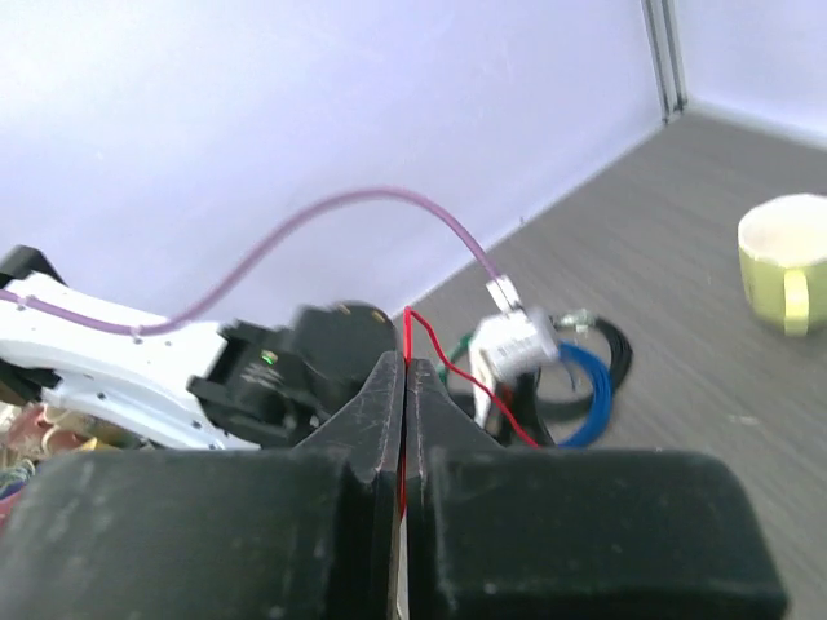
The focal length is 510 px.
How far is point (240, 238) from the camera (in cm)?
72.2
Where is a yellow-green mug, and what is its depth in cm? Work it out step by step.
Pixel: (782, 235)
Endpoints: (782, 196), (782, 328)
Size in pixels = 328 − 196 = 132 px
Real size ≈ 12.1 cm
Distance from the camera = focal length × real size ÷ size in pixels = 510 × 12.1 ÷ 132 = 46.8 cm
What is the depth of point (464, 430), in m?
0.088
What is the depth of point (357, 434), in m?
0.087
